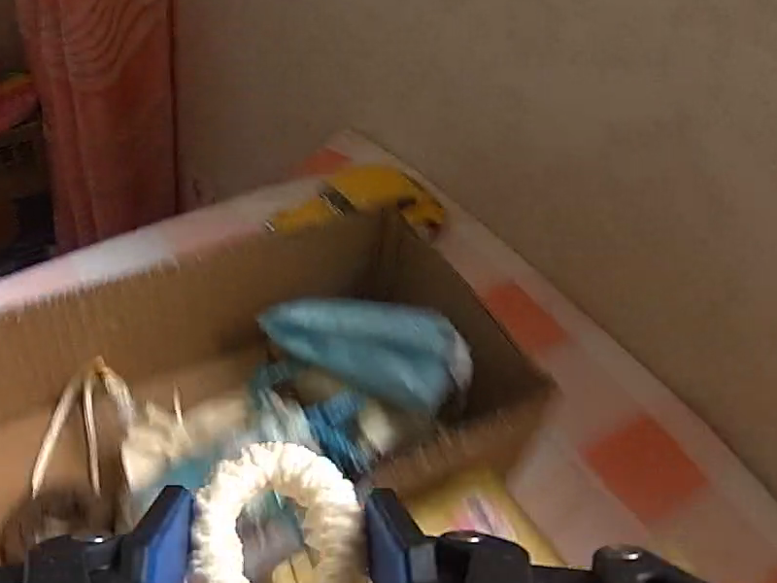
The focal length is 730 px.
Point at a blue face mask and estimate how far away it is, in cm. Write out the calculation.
Location: (404, 357)
Endpoints: (283, 304), (467, 381)
Size in the image = √((467 - 283)² + (381 - 304)²) = 199 px
Real size ≈ 8.6 cm
Depth = focal length × real size / size in the image = 730 × 8.6 / 199 = 31.5 cm
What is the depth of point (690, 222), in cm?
32.1
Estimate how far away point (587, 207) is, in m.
0.378
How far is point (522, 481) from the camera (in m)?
0.316
